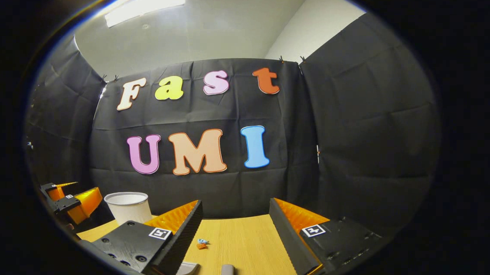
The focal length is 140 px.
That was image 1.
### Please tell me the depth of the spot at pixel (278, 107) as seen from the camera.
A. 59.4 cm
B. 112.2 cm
B

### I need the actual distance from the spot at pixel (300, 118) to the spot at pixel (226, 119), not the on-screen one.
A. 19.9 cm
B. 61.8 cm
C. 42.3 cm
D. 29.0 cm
B

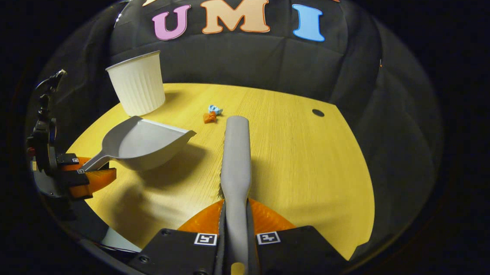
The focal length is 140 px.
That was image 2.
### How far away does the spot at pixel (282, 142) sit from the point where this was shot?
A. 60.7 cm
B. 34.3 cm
B

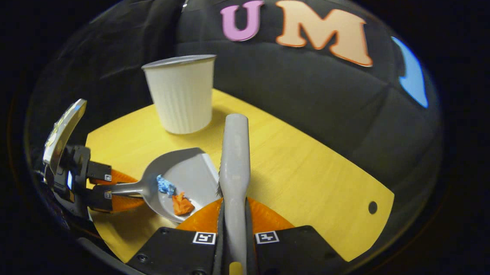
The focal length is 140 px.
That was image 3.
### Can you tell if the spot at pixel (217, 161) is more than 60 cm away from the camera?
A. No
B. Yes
A

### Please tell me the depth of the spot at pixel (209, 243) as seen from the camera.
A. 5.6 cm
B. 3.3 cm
A

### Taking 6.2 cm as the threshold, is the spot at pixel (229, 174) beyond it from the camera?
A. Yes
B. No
A

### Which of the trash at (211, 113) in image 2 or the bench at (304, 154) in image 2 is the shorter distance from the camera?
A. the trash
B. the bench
B

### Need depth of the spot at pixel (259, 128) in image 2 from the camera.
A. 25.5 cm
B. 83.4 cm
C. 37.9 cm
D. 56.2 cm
C

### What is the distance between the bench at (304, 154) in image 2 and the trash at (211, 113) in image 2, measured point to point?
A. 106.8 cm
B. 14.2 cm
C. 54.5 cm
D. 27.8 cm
D

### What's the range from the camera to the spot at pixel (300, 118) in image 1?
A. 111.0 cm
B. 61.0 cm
A

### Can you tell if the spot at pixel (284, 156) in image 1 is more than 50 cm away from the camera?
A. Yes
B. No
A

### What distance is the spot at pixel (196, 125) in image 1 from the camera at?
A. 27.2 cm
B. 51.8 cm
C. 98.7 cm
C

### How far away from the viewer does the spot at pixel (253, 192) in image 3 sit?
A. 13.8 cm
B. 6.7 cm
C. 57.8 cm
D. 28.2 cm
D

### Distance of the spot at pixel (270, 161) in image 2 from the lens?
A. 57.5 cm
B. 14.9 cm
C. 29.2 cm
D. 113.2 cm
C

